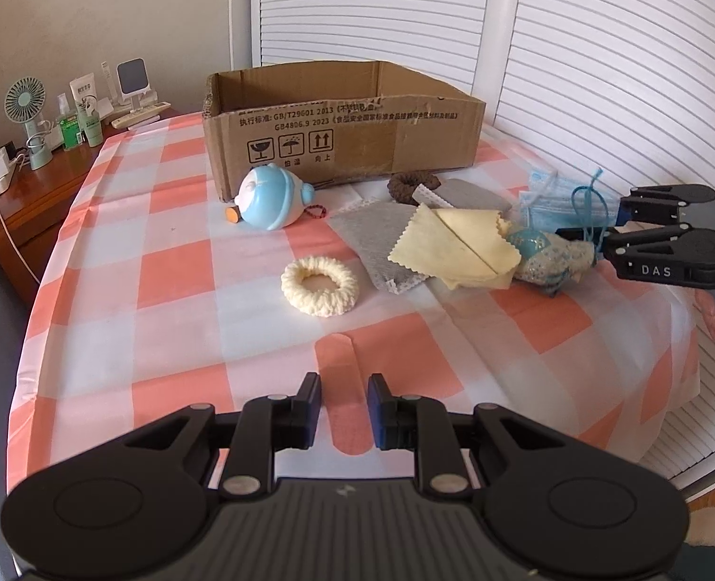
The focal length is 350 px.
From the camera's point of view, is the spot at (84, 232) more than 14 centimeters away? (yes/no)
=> Yes
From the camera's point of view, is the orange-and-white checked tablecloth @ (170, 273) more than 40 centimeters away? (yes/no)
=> No
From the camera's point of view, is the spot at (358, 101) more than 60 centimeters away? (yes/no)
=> No
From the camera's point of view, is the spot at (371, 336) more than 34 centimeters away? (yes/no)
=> No
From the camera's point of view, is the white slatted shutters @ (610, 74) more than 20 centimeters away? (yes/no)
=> Yes
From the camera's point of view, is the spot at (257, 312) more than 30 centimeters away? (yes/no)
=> No
